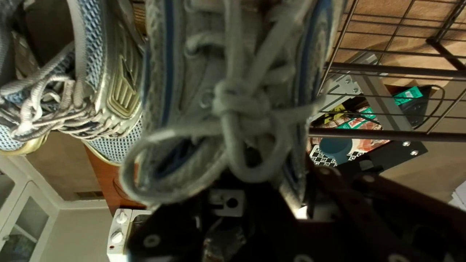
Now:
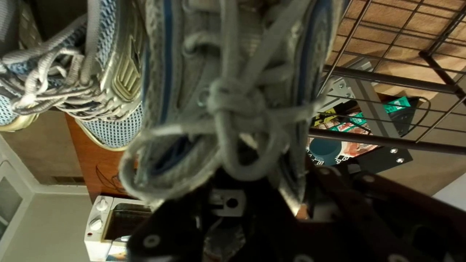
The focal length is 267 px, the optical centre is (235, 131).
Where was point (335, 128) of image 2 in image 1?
[346, 124]
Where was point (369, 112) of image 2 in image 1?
[378, 107]
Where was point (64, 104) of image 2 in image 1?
[64, 127]
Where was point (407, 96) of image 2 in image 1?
[419, 85]
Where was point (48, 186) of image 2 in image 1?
[72, 202]
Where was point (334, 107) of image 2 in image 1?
[342, 103]
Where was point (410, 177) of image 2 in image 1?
[434, 168]
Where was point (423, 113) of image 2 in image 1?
[437, 104]
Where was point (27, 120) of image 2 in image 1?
[36, 144]
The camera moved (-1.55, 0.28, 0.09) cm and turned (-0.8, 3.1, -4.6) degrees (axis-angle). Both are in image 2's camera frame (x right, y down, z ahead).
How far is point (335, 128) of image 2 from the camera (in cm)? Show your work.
Match in image 1: (346, 124)
Lens distortion: small
With the camera's turn undone = (346, 124) rotated by (0.8, -3.1, 4.6) degrees = (330, 129)
Disparity in x = 330 − 335 = -5 px, too small to triangulate
Estimated depth ≈ 79.7 cm
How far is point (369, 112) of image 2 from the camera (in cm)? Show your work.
Match in image 1: (378, 107)
Lens distortion: small
With the camera's turn undone = (378, 107) rotated by (0.8, -3.1, 4.6) degrees = (362, 115)
Disparity in x = 362 − 369 = -7 px, too small to triangulate
Estimated depth ≈ 54.3 cm
